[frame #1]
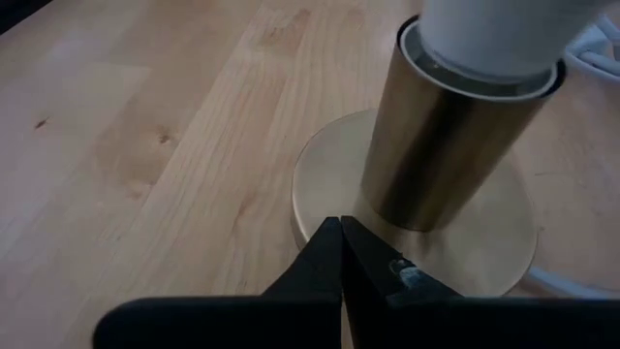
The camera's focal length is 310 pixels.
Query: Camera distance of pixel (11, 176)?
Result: It's roughly 14.9 centimetres from the lens.
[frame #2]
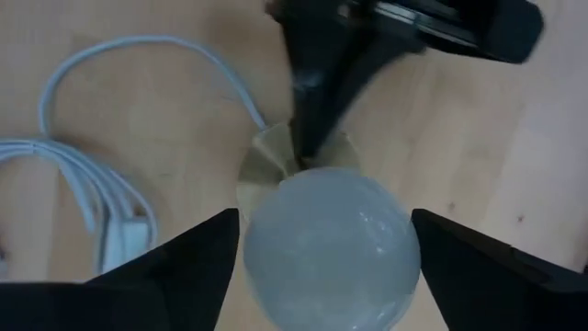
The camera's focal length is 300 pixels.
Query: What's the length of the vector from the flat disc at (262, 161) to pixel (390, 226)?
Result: Around 13.4 centimetres, point to point.
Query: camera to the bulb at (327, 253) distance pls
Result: 9.6 centimetres.
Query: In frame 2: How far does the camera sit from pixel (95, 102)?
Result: Around 20.5 centimetres.
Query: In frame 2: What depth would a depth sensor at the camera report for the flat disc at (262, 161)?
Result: Depth: 21.8 centimetres.
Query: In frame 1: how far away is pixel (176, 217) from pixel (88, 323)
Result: My estimate is 4.8 centimetres.
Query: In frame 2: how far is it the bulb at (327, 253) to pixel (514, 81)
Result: Close to 24.3 centimetres.
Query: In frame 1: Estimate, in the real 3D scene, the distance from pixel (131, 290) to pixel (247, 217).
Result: About 5.2 centimetres, straight-line.
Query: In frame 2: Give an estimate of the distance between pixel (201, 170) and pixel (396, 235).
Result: Just about 16.5 centimetres.
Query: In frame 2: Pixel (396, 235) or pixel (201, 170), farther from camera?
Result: That's pixel (201, 170).
